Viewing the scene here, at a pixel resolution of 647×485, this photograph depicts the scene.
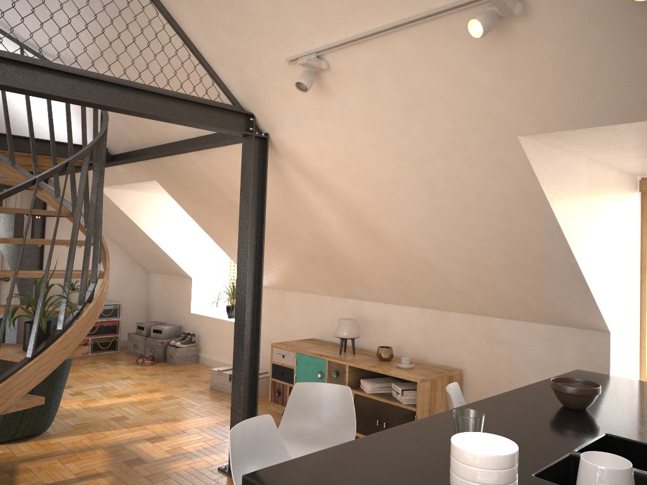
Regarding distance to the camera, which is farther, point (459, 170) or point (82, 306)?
point (82, 306)

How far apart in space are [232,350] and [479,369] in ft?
11.2

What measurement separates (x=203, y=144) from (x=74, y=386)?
3.32 m

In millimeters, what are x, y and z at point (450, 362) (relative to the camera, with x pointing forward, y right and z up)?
(4637, 1049, -1194)

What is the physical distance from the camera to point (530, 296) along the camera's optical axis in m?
3.91

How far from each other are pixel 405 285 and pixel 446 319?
1.43 ft

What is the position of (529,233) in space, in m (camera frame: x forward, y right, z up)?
(3.41, 1.25, -0.09)

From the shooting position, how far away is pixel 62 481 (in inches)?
143

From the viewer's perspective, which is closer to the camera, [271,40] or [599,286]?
[271,40]

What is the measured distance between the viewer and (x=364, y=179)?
12.6 ft

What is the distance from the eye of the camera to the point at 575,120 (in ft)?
8.65

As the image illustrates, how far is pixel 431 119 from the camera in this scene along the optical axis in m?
3.09

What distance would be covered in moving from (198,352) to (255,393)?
12.2 ft

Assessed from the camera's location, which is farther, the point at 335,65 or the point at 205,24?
the point at 205,24

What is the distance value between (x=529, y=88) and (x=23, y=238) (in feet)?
9.23

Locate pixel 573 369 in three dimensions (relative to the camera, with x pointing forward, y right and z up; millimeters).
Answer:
(3922, 1751, -1054)

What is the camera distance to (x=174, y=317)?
791cm

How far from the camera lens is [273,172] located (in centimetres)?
439

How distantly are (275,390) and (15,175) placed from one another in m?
3.02

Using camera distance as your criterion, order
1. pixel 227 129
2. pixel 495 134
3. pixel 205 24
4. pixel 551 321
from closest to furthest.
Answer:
pixel 495 134, pixel 205 24, pixel 227 129, pixel 551 321

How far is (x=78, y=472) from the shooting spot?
3.80 m

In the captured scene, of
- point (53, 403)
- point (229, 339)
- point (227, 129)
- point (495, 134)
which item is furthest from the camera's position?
point (229, 339)

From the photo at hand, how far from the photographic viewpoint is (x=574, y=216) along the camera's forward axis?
3.36 m
